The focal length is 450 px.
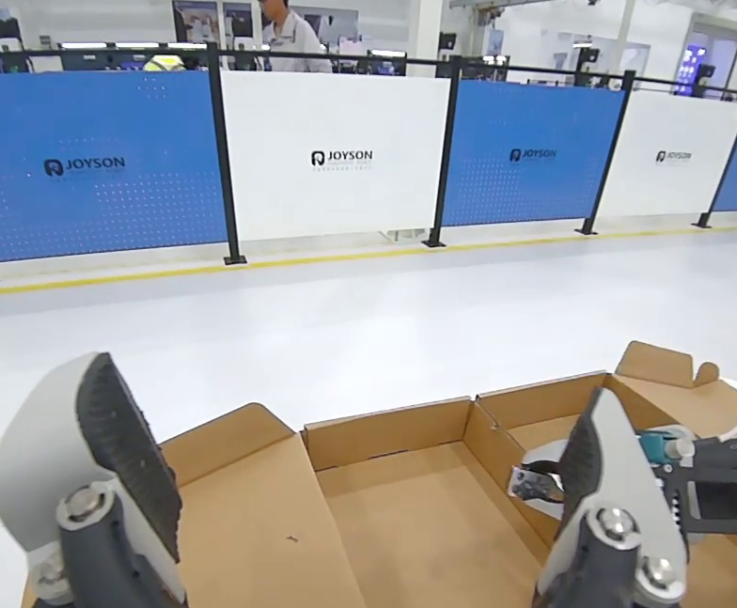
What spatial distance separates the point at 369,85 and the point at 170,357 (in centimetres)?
196.3

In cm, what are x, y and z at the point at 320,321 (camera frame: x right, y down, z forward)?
(-24.1, 9.0, 226.3)

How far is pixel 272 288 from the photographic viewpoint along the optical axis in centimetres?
257.9

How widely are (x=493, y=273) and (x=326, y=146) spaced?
4.306 ft

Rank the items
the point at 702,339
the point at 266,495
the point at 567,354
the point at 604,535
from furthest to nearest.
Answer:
the point at 702,339 > the point at 567,354 > the point at 266,495 > the point at 604,535

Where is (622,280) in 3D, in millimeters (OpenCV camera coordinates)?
(1651, -153, 2996)

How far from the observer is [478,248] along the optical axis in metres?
3.396

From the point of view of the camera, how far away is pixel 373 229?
3255mm

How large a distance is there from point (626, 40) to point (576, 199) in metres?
2.307

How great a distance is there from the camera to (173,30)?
4034 mm

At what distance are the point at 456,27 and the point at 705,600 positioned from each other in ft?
17.377

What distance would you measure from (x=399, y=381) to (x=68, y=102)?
2181mm

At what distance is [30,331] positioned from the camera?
6.601 ft

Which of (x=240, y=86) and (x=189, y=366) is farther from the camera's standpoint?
(x=240, y=86)

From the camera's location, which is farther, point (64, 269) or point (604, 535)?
point (64, 269)

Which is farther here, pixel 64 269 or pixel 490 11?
pixel 490 11

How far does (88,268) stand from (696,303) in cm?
367.9

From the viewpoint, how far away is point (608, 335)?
90.70 inches

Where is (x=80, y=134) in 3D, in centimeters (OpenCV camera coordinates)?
(-151.4, -89.4, 240.0)

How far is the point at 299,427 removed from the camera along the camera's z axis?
1.545m

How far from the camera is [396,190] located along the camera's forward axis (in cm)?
317.8

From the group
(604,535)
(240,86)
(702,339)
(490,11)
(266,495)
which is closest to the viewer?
(604,535)

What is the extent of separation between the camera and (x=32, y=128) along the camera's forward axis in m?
2.308
